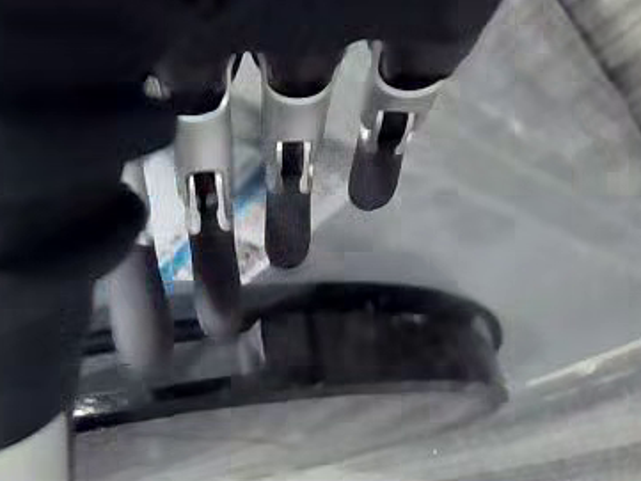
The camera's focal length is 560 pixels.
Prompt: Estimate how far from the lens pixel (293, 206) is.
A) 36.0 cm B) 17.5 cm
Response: B)

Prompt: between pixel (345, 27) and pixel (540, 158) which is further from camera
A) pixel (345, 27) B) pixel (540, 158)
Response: B)

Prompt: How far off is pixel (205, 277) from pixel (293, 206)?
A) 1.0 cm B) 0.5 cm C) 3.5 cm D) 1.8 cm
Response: C)

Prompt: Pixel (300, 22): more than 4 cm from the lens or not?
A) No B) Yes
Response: B)

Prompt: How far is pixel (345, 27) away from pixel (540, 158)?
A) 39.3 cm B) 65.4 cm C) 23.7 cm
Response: C)

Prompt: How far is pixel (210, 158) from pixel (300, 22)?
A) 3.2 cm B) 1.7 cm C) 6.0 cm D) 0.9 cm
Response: C)

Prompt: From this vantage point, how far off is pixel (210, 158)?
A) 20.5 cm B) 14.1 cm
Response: B)

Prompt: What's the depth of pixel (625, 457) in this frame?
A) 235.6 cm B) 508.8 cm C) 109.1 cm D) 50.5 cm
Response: D)

